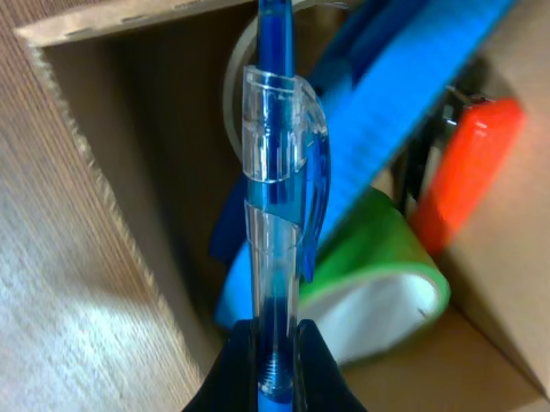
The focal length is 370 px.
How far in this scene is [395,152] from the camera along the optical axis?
116mm

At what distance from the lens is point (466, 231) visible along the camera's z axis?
0.589 ft

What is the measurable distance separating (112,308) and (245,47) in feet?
0.534

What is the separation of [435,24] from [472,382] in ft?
0.543

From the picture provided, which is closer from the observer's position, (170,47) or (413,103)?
(413,103)

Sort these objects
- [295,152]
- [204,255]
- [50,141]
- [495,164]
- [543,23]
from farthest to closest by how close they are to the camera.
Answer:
[204,255] → [50,141] → [495,164] → [543,23] → [295,152]

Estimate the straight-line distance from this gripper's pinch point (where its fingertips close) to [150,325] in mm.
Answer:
156

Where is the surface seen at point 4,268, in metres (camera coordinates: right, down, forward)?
(-0.139, 0.032, 0.191)

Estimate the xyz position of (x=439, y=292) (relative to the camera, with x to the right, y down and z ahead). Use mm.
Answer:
(77, 40, 172)

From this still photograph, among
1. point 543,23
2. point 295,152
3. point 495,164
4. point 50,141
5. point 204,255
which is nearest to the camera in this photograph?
point 295,152

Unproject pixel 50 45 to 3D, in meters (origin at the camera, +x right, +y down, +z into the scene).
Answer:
(-0.043, -0.031, 0.072)

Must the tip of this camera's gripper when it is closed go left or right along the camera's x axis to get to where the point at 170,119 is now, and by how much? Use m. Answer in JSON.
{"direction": "left", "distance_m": 0.049}

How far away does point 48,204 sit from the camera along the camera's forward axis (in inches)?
7.16

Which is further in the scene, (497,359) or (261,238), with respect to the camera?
(497,359)

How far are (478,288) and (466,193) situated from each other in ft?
0.201

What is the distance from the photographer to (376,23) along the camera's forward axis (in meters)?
0.118

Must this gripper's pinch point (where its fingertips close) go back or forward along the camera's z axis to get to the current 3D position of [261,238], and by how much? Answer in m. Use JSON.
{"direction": "back", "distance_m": 0.023}

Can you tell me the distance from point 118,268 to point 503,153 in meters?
0.192

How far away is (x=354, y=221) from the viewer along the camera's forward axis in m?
0.159

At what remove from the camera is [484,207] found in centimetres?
16.0

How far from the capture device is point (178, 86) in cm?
16.9

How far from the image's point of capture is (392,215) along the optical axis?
0.555ft

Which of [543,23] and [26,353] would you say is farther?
[26,353]

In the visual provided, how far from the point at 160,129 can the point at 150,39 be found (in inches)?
1.53

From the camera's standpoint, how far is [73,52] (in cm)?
9.1

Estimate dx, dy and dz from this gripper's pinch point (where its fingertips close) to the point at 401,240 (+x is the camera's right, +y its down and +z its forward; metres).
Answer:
(0.054, -0.019, 0.064)

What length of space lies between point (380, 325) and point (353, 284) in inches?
2.35
